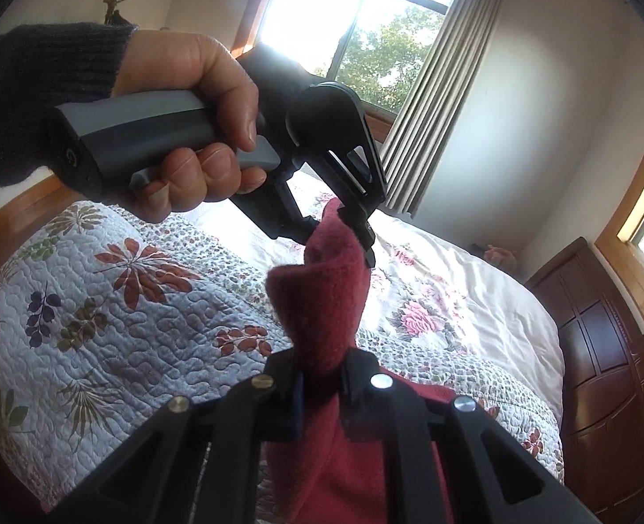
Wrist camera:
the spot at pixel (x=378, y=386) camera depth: 7 cm
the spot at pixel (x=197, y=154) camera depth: 10 cm
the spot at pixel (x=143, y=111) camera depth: 8 cm
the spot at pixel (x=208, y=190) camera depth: 11 cm
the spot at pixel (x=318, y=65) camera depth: 166 cm
